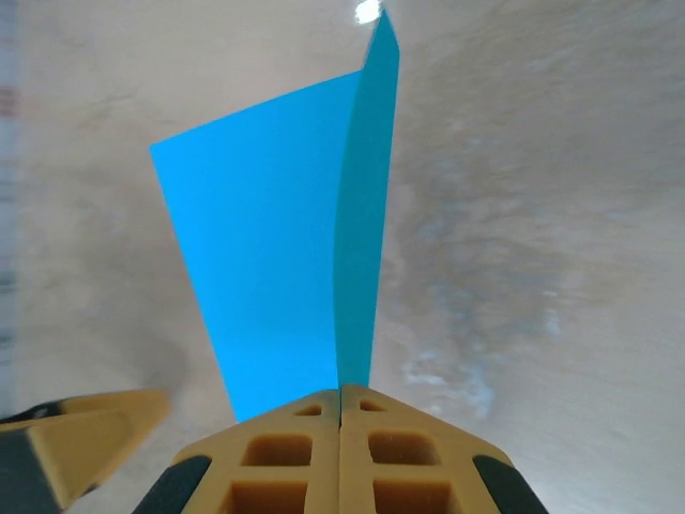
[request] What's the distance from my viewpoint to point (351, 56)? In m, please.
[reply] about 0.217 metres
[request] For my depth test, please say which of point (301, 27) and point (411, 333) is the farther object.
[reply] point (301, 27)
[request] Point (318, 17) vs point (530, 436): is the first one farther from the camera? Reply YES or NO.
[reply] YES
